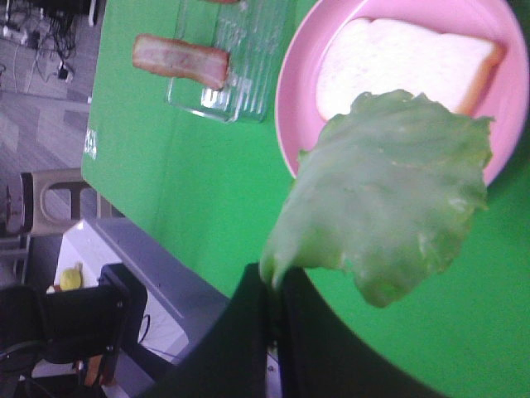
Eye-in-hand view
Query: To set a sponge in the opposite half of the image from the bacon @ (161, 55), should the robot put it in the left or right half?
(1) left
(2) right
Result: 2
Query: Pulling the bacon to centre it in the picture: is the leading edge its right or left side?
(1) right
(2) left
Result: 1
